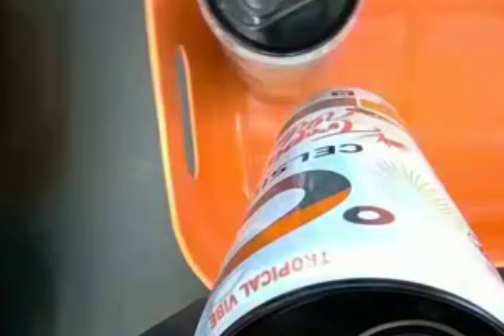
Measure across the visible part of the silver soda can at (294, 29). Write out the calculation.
Actual size ≈ 4.4 cm
Edge pixels: (212, 29), (349, 29)
Apparent size = 349 - 212 = 137 px
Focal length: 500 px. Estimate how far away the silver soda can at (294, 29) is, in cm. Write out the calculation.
Depth = focal length × actual size / apparent size = 500 × 4.4 / 137 = 16.1 cm
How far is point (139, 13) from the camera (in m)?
0.302
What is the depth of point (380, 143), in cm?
12.2
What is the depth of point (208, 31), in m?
0.238
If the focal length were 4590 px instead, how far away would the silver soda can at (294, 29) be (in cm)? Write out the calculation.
Depth = focal length × actual size / apparent size = 4590 × 4.4 / 137 = 147.4 cm
